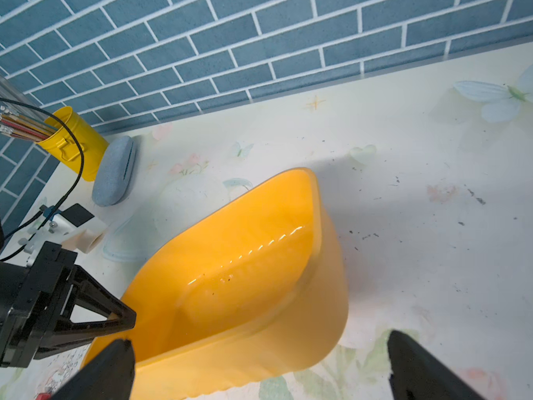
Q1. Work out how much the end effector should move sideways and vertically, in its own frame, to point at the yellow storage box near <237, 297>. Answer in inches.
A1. left by 0.7, then down by 5.2

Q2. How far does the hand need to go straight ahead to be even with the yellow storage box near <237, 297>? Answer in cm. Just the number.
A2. 14.9

